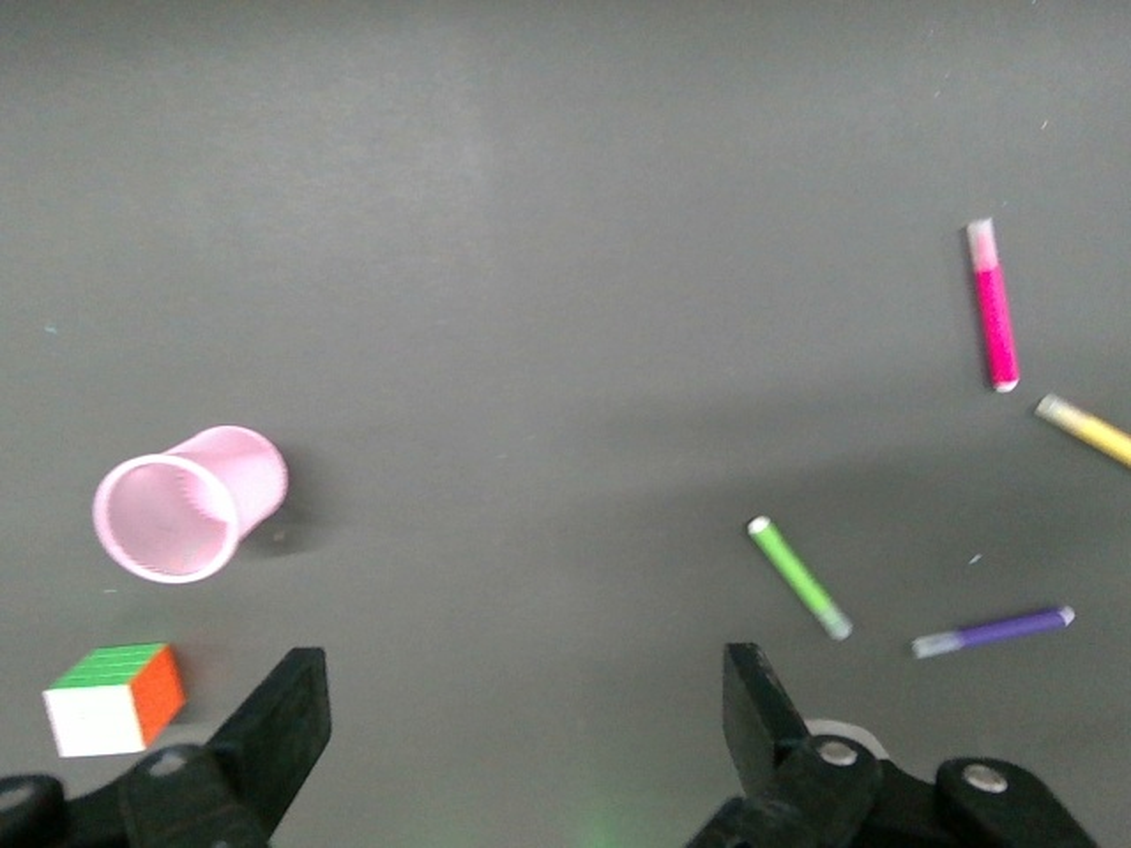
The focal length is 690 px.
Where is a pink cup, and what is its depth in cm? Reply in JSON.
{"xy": [174, 511], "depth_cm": 51.6}
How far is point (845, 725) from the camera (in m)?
0.610
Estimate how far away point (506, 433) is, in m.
0.540
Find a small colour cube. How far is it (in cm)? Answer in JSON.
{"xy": [112, 705], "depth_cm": 52.2}
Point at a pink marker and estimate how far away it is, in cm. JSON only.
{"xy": [983, 248], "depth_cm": 50.8}
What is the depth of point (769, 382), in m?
0.535
